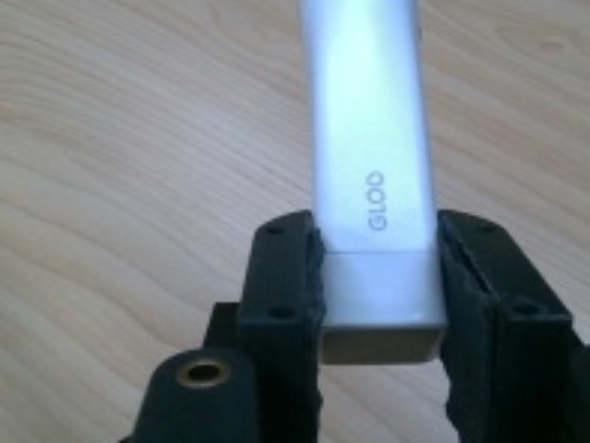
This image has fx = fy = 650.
[INFO] range to the spot at pixel x=271, y=372: 0.073m
[INFO] the spot at pixel x=226, y=279 ↔ the spot at pixel x=247, y=130 distance: 0.064m
[INFO] the spot at pixel x=271, y=372 ↔ the spot at pixel x=22, y=55 distance: 0.246m
[INFO] the spot at pixel x=247, y=130 depth value: 0.246m
[INFO] the spot at pixel x=64, y=208 compared to the spot at pixel x=280, y=360, nearer: the spot at pixel x=280, y=360
[INFO] depth to the spot at pixel x=226, y=279: 0.212m
[INFO] nearest pick (the spot at pixel x=73, y=258, the spot at pixel x=22, y=55): the spot at pixel x=73, y=258
[INFO] Euclidean the spot at pixel x=280, y=360–the spot at pixel x=73, y=258: 0.163m
